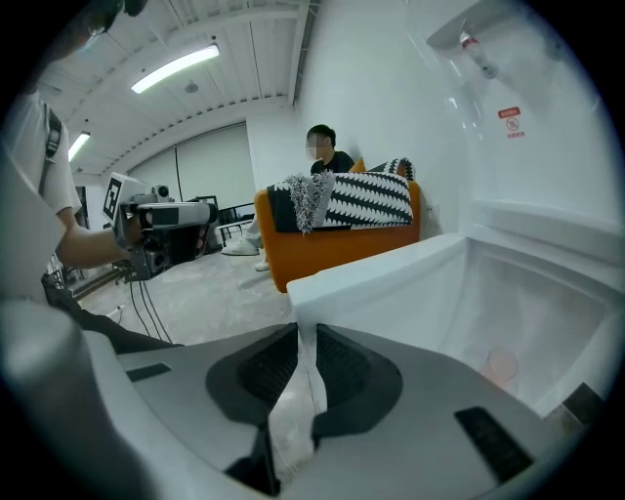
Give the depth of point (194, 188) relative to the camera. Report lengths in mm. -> 2482 mm.
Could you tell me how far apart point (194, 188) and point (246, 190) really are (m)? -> 1.170 m.
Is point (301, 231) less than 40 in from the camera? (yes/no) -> Yes.
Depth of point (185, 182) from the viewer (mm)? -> 2407 mm.
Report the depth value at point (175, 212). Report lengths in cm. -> 12.8 cm.
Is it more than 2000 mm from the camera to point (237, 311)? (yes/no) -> No.
